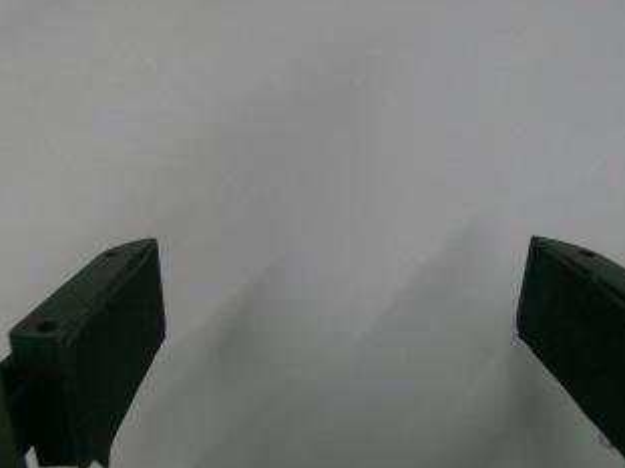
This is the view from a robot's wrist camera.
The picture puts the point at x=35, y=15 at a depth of 0.184 m.
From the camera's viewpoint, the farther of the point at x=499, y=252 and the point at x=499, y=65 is the point at x=499, y=65.
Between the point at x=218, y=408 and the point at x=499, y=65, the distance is 0.135 m.
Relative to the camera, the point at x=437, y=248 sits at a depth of 0.122 m.
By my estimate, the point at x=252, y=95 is 0.151 m from the camera.
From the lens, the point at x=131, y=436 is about 0.112 m away.
